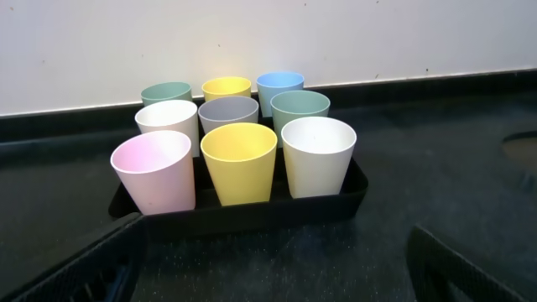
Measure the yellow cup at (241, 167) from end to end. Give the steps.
Actual size ≈ 8.5 cm
Opposite edges: (236, 123), (245, 203)
Size in the image = √((245 - 236)² + (203 - 123)²) = 81 px
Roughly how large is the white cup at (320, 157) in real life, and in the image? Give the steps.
Actual size ≈ 8.5 cm
Opposite edges: (317, 117), (324, 194)
Size in the image = √((324 - 317)² + (194 - 117)²) = 77 px
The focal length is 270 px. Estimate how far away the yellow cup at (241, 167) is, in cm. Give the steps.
Depth = focal length · actual size / size in the image = 270 · 8.5 / 81 = 28.3 cm
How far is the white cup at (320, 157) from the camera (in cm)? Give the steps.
Depth = focal length · actual size / size in the image = 270 · 8.5 / 77 = 29.8 cm
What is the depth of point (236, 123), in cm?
29.5
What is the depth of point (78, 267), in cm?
6.5
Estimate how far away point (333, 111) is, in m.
0.501
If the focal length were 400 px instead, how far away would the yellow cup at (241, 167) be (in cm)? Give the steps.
Depth = focal length · actual size / size in the image = 400 · 8.5 / 81 = 42.0 cm
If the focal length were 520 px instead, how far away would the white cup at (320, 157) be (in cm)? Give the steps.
Depth = focal length · actual size / size in the image = 520 · 8.5 / 77 = 57.4 cm
